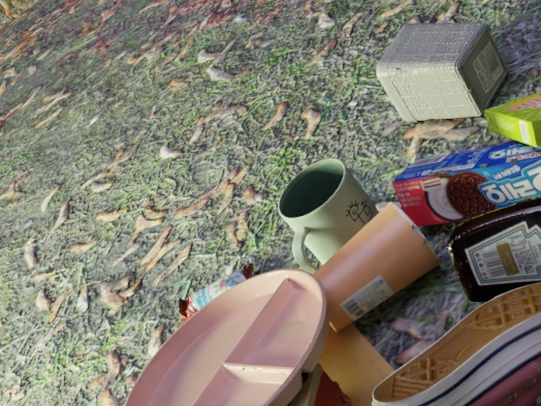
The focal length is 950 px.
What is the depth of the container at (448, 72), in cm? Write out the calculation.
Opposite edges: (376, 72), (506, 72)
True size ≈ 15.0 cm
Size in the image = 506 − 376 = 130 px
Depth = focal length × true size ÷ size in the image = 950 × 15.0 ÷ 130 = 109.6 cm
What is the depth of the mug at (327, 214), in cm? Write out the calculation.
Opposite edges: (294, 258), (365, 191)
True size ≈ 10.1 cm
Size in the image = √((365 − 294)² + (258 − 191)²) = 98 px
Depth = focal length × true size ÷ size in the image = 950 × 10.1 ÷ 98 = 97.9 cm
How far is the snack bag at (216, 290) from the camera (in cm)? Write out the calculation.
Opposite edges: (178, 312), (254, 265)
True size ≈ 10.2 cm
Size in the image = √((254 − 178)² + (312 − 265)²) = 89 px
Depth = focal length × true size ÷ size in the image = 950 × 10.2 ÷ 89 = 108.9 cm
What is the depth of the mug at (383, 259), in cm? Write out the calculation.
Opposite edges: (329, 321), (433, 251)
True size ≈ 12.2 cm
Size in the image = √((433 − 329)² + (321 − 251)²) = 125 px
Depth = focal length × true size ÷ size in the image = 950 × 12.2 ÷ 125 = 92.7 cm
